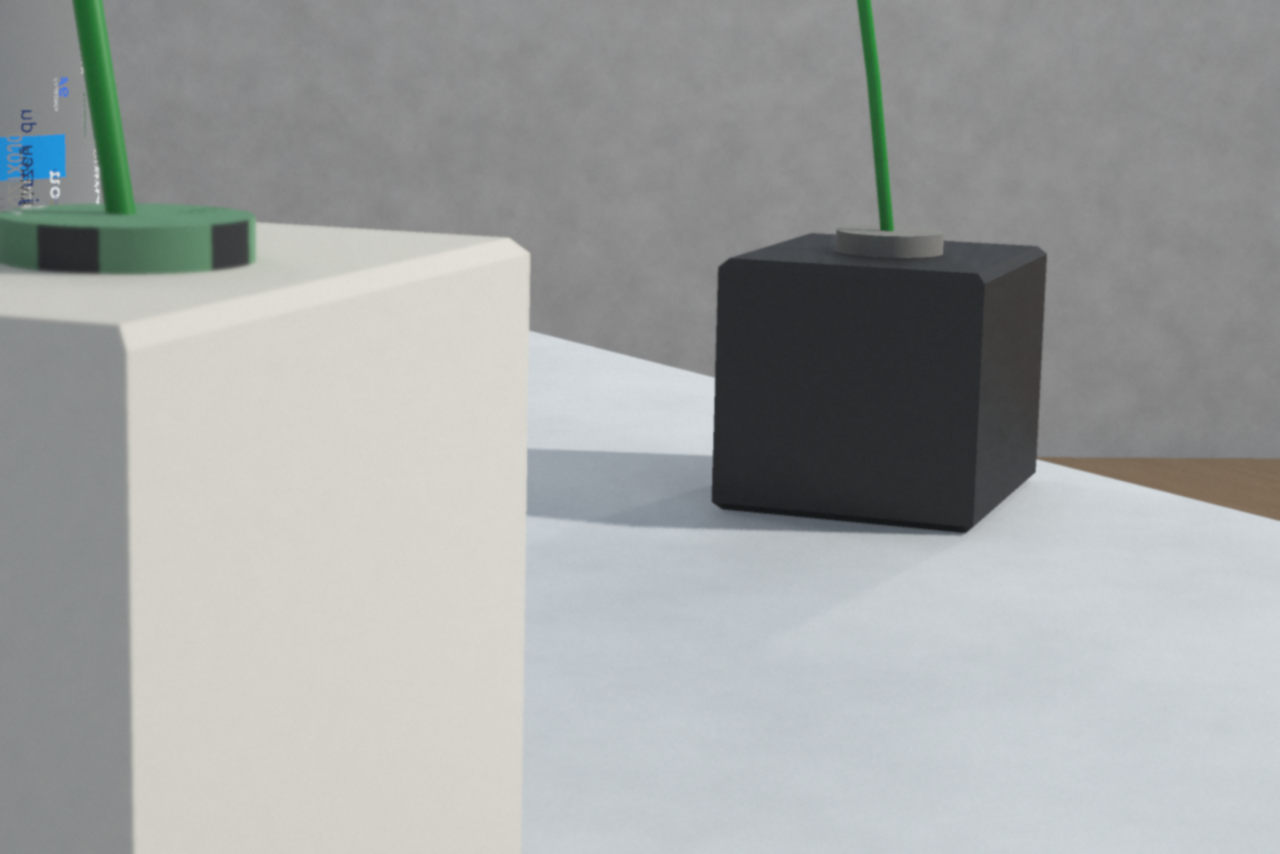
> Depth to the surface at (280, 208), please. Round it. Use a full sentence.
In this image, the depth of the surface at (280, 208) is roughly 14 ft.
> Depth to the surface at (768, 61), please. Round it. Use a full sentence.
In this image, the depth of the surface at (768, 61) is roughly 14 ft.
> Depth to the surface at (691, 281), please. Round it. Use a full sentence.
In this image, the depth of the surface at (691, 281) is roughly 14 ft.
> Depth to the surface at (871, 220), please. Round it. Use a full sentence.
In this image, the depth of the surface at (871, 220) is roughly 14 ft.
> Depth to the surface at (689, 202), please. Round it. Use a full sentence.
In this image, the depth of the surface at (689, 202) is roughly 14 ft.
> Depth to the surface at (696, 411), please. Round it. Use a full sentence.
In this image, the depth of the surface at (696, 411) is roughly 2 ft.
